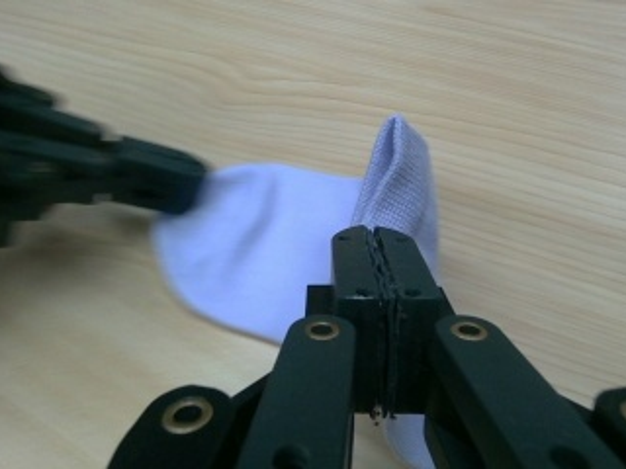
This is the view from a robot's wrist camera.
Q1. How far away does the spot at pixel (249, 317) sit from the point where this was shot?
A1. 6 in

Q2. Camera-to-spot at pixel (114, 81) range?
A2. 11 in

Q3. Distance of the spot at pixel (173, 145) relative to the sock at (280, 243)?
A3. 4 in

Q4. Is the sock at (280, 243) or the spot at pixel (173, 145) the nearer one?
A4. The sock at (280, 243)

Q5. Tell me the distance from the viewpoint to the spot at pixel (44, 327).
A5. 7 in

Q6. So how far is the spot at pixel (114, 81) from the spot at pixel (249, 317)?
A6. 8 in

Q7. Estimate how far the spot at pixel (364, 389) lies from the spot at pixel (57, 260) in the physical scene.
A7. 7 in

